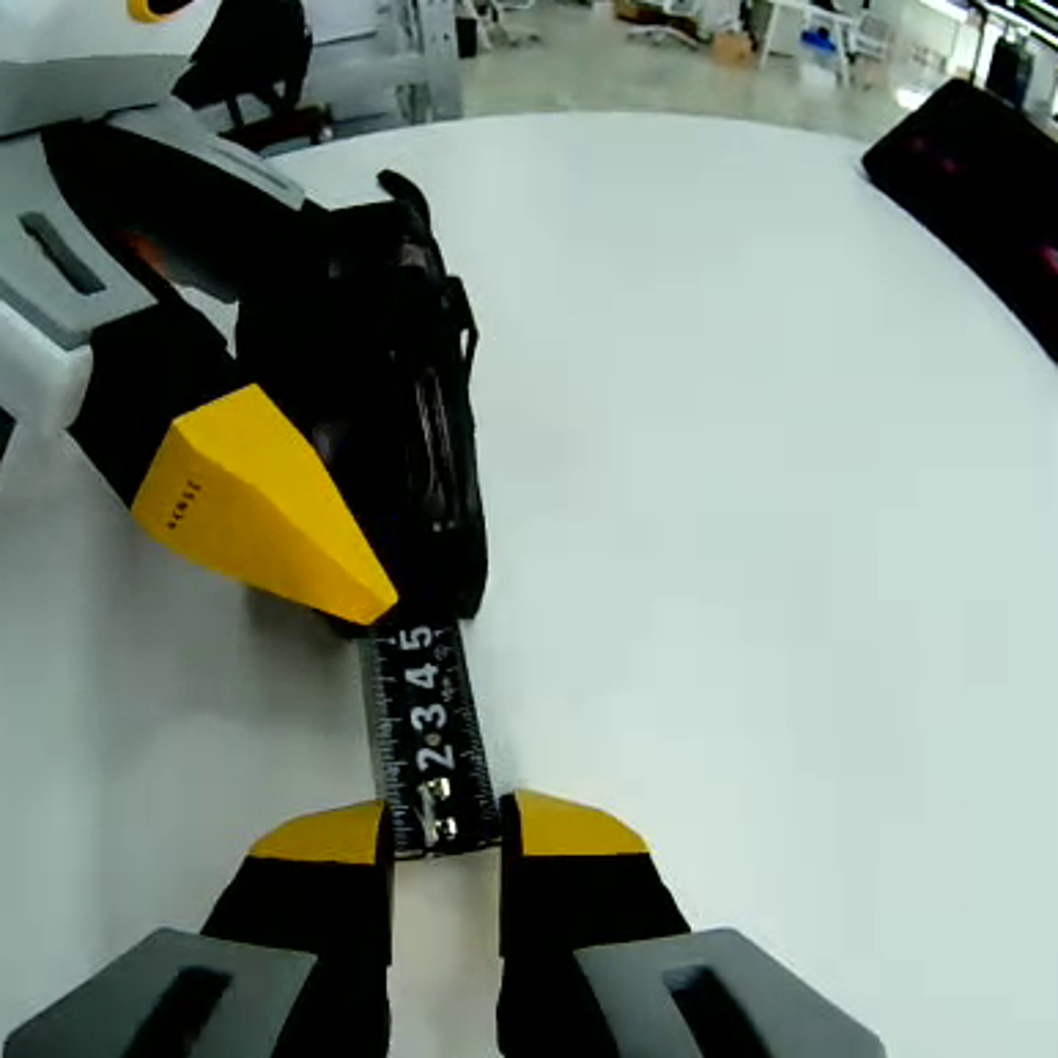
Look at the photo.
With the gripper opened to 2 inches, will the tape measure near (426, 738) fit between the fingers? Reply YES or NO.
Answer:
YES.
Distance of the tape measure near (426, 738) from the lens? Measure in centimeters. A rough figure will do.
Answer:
11 centimeters.
